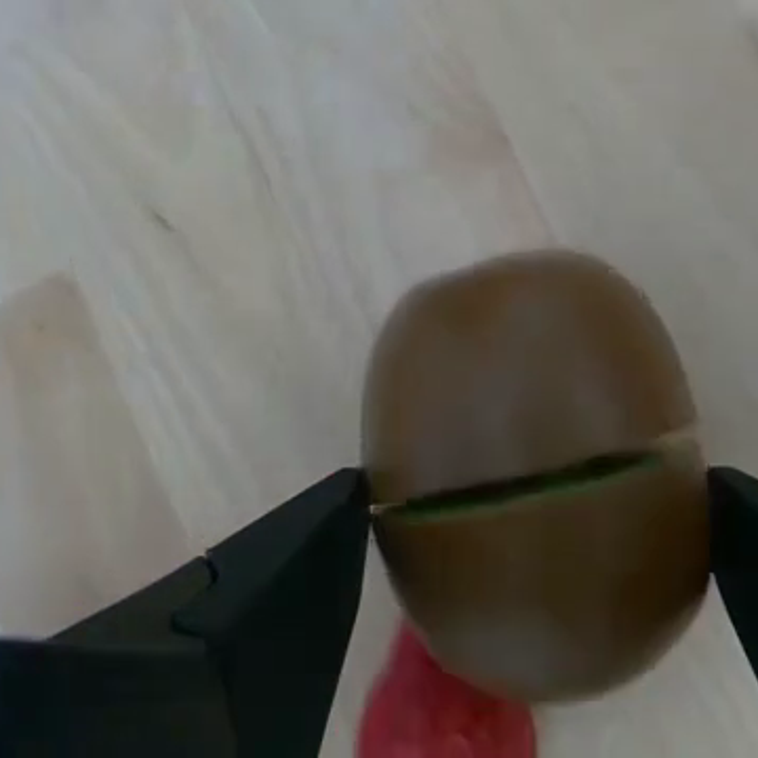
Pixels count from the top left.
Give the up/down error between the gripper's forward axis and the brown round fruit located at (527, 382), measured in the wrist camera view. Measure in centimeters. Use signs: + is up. 2.5
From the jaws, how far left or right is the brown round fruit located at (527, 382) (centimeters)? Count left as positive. 0.4
